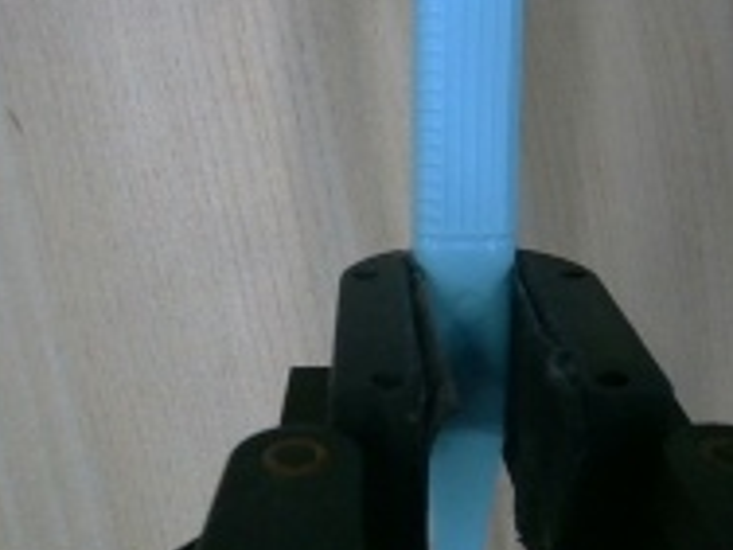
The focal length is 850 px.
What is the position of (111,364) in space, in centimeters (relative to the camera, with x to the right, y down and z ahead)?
(-4.3, 1.5, 14.5)

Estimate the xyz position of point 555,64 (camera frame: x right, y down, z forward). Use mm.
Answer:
(30, -33, 133)

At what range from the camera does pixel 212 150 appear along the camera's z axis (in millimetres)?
138

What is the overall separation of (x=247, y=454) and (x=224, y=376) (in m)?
0.08

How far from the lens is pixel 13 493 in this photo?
0.15 m

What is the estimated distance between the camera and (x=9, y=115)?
140 millimetres

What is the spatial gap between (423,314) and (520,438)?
0.02 meters

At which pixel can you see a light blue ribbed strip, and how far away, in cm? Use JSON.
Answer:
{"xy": [465, 87], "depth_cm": 8.5}

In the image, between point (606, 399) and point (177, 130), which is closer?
point (606, 399)

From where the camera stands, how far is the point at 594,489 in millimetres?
72

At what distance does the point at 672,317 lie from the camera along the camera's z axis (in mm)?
138

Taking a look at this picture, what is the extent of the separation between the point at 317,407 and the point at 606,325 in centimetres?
3.0

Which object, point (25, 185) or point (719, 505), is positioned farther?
point (25, 185)

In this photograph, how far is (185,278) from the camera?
0.466ft

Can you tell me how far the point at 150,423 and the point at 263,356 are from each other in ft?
0.07

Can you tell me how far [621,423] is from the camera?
0.07 m

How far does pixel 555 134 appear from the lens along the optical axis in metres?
0.14

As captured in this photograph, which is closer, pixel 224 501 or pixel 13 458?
pixel 224 501
